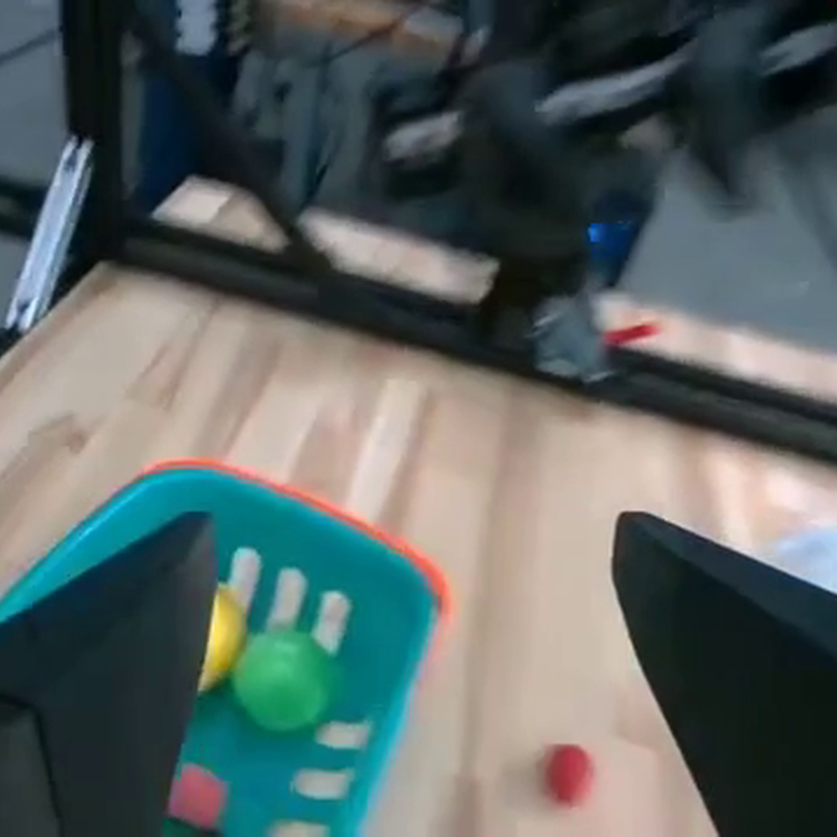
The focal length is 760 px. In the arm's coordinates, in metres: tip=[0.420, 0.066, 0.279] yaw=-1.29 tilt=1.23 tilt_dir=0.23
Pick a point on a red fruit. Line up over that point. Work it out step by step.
Red fruit: pixel (566, 766)
Spot straight below the gripper: below the picture
Offset right in the picture: about 0.137 m
Offset up in the picture: about 0.106 m
Picture right, in the arm's axes = (cos(yaw), sin(yaw)) = (cos(-1.29), sin(-1.29)) = (0.277, -0.961)
Picture up, in the arm's axes = (-sin(yaw), cos(yaw)) = (0.961, 0.277)
Move = offset right * picture right + offset up * picture up = 0.137 * (0.277, -0.961) + 0.106 * (0.961, 0.277) = (0.140, -0.102) m
Target = tip + move = (0.420, 0.066) + (0.140, -0.102) = (0.560, -0.036) m
Length of the move = sqrt(0.140^2 + (-0.102)^2) = 0.173 m
Lined up before the move (within 0.02 m)? 0.173 >= 0.02, so no
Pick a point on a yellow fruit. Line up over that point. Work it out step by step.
Yellow fruit: pixel (231, 626)
Spot straight below the gripper: below the picture
Offset right in the picture: about -0.039 m
Offset up in the picture: about 0.154 m
Picture right, in the arm's axes = (cos(yaw), sin(yaw)) = (cos(-1.29), sin(-1.29)) = (0.277, -0.961)
Picture up, in the arm's axes = (-sin(yaw), cos(yaw)) = (0.961, 0.277)
Move = offset right * picture right + offset up * picture up = -0.039 * (0.277, -0.961) + 0.154 * (0.961, 0.277) = (0.137, 0.080) m
Target = tip + move = (0.420, 0.066) + (0.137, 0.080) = (0.557, 0.146) m
Length of the move = sqrt(0.137^2 + 0.080^2) = 0.159 m
Lined up before the move (within 0.02 m)? 0.159 >= 0.02, so no
